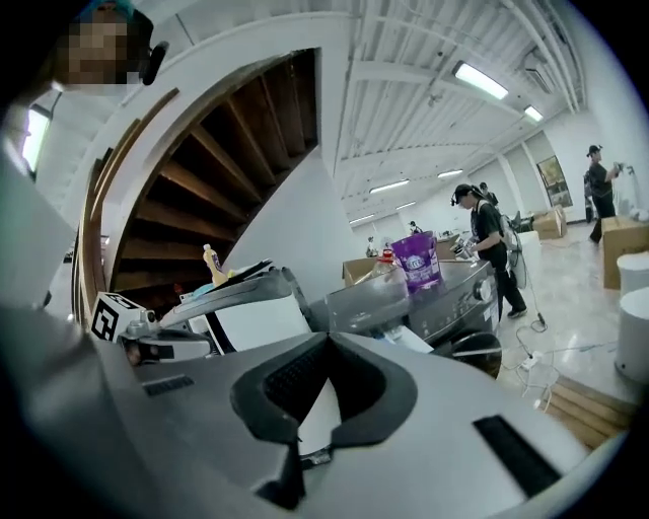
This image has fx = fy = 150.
What's the distance to the point at column 201, row 227 from the camera position? Tell me briefly.
=> Depth: 3.6 feet.
Verify: the point at column 307, row 228 has smaller depth from the camera than the point at column 362, row 169.
=> yep
What's the distance from my viewpoint to the point at column 357, row 154? Tell me briefly.
=> Its depth is about 7.8 feet.
Can you tell how far the point at column 336, row 128 is from the camera? Tell me briefly.
=> Somewhere near 4.6 feet.
From where this photo was taken, how far away is the point at column 239, row 263? Tell me briefly.
=> The point at column 239, row 263 sits about 5.4 feet away.
how far away is the point at column 357, row 154 from the point at column 362, row 169
Tell me briefly.
=> I get 1.9 feet.
Tell me how far into the scene the point at column 373, row 232 sits, measured from the camera. Tell me briefly.
=> I'd say 19.7 feet.
